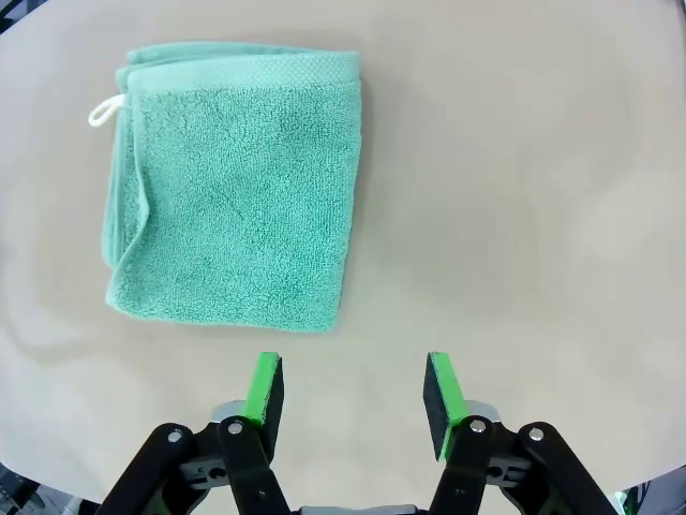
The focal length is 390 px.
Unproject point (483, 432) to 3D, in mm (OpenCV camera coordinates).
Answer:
(37, 44, 92)

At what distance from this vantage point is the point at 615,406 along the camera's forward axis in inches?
11.52

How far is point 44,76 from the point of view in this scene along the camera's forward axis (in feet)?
0.766

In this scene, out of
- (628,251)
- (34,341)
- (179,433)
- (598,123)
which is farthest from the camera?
(34,341)

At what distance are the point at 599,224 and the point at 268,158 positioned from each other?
23.5cm

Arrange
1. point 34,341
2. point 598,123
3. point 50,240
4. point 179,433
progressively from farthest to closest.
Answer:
point 34,341 > point 50,240 > point 598,123 > point 179,433

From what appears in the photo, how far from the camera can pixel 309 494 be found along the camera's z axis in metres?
0.351

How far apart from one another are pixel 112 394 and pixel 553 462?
1.286 feet

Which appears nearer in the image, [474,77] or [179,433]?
[179,433]

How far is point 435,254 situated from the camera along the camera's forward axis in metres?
0.260

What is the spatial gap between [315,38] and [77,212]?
0.771 feet

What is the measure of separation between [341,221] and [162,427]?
0.545ft

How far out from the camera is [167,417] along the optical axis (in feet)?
1.090

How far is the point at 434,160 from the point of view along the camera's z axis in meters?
0.240

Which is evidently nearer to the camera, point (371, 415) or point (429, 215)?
point (429, 215)

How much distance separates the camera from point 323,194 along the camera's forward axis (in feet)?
0.754

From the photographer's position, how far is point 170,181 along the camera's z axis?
23.1 centimetres

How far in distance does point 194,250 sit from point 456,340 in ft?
0.643

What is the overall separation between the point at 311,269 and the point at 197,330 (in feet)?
0.396

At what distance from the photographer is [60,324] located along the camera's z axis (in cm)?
31.1

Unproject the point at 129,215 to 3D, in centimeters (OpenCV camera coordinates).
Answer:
(-14.6, -3.5, 23.5)

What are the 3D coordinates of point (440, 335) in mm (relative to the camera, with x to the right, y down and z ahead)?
(71, 51, 280)

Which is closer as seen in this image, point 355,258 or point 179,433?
point 179,433
